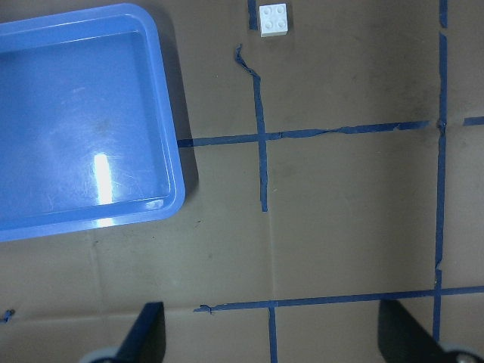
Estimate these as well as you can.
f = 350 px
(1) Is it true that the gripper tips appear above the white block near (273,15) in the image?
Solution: No
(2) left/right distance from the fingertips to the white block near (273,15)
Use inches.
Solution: Right: 0.9 inches
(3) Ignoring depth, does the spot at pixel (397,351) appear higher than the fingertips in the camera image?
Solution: No
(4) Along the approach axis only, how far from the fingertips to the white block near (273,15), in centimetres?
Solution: About 28.4 centimetres
